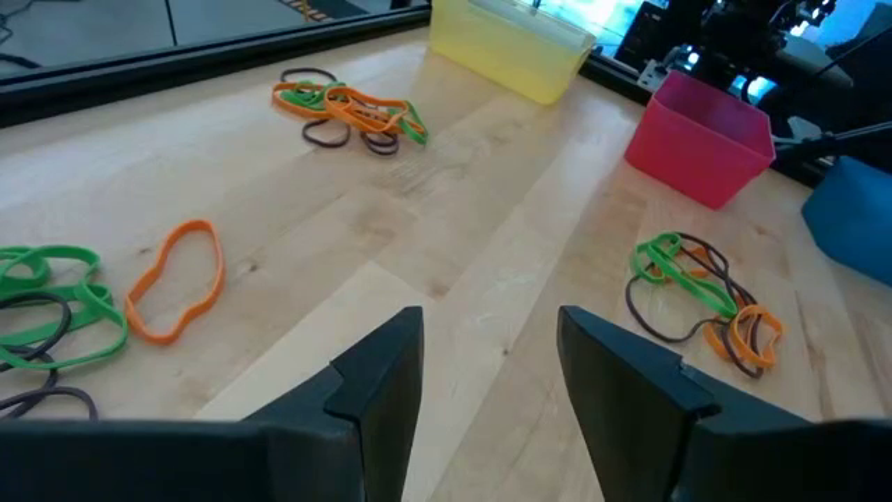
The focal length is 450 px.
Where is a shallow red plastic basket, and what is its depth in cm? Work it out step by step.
Position in the image: (701, 147)
Edges: (644, 113), (759, 171)
Size in pixels = √((759 − 644)² + (171 − 113)²) = 129 px
Physical size ≈ 11.8 cm
Depth = focal length × physical size / size in pixels = 450 × 11.8 / 129 = 41.2 cm
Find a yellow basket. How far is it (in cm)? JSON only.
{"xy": [519, 46], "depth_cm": 50.5}
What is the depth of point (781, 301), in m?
0.362
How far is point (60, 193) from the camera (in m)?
0.230
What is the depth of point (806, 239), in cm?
46.9
